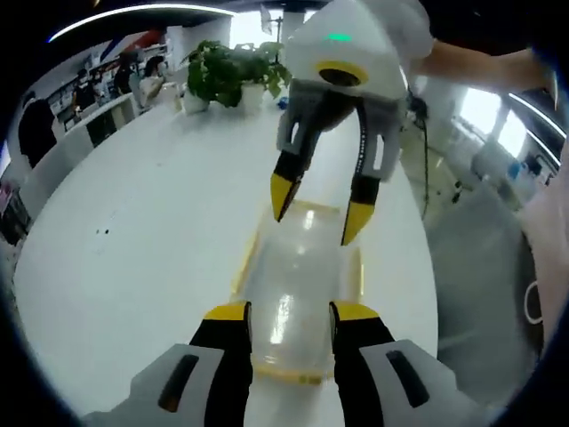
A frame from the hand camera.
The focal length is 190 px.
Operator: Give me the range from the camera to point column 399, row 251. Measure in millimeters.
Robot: From the lens, point column 399, row 251 is about 272 mm away.
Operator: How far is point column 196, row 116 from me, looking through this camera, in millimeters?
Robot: From the lens, point column 196, row 116 is about 581 mm away.
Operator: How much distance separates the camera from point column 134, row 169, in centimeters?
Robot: In this image, the depth of point column 134, row 169 is roughly 35 cm.
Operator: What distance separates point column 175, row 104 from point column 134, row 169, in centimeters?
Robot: The segment joining point column 175, row 104 and point column 134, row 169 has a length of 44 cm.
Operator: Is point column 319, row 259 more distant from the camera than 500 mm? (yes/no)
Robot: No
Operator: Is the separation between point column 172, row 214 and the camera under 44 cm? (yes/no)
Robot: Yes
